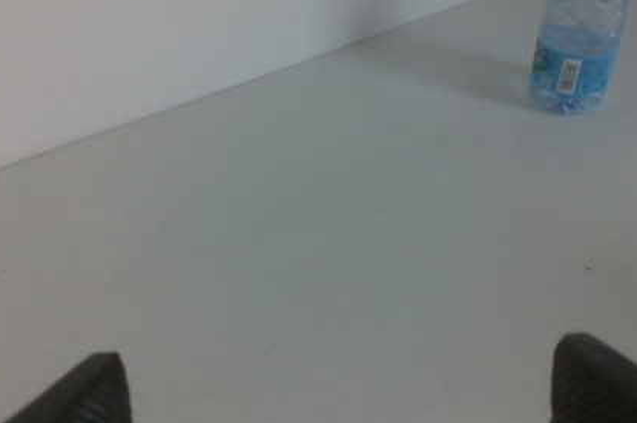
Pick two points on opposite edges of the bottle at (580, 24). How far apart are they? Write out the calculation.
Physical size ≈ 6.0 cm
Endpoints: (544, 15), (620, 34)
Apparent size = sqrt((620 - 544)^2 + (34 - 15)^2) = 78 px
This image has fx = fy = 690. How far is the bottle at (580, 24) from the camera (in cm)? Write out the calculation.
Distance = focal length * physical size / apparent size = 690 * 6.0 / 78 = 53.1 cm
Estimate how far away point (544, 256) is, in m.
0.484
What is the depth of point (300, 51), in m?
0.667
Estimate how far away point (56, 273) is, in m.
0.493
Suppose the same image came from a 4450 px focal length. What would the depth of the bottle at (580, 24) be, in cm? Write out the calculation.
Distance = focal length * physical size / apparent size = 4450 * 6.0 / 78 = 342.3 cm
